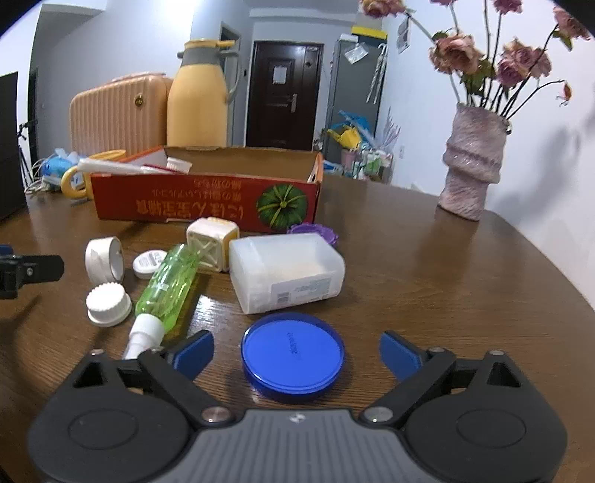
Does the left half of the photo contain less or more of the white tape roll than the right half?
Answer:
More
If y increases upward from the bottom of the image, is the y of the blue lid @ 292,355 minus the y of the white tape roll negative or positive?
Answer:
Negative
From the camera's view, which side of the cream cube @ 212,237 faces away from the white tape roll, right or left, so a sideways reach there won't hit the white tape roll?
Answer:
Right
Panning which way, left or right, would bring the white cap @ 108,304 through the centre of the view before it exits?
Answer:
Left
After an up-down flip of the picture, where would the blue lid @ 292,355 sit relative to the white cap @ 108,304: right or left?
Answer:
Right
